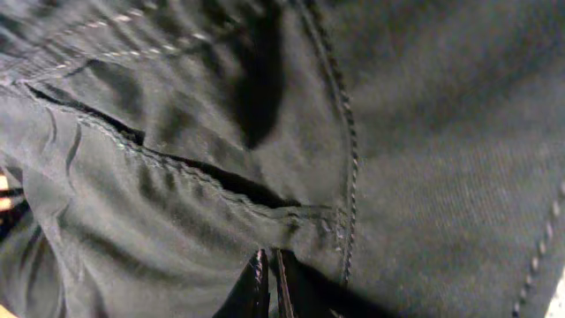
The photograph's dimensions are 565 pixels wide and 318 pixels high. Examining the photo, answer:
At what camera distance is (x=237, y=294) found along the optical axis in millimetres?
63

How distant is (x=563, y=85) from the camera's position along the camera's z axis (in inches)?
2.04

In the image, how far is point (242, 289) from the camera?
0.065m
